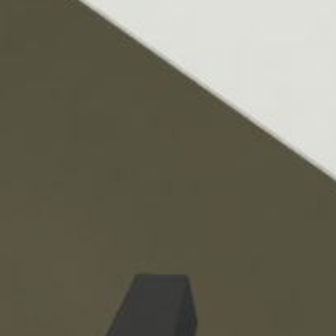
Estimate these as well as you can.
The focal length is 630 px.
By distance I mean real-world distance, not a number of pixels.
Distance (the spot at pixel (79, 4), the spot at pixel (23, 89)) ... 21 cm.
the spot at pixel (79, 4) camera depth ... 119 cm.
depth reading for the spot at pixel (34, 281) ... 136 cm.
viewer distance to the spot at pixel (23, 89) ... 129 cm.
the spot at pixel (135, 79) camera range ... 115 cm.
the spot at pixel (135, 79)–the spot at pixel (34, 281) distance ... 48 cm.
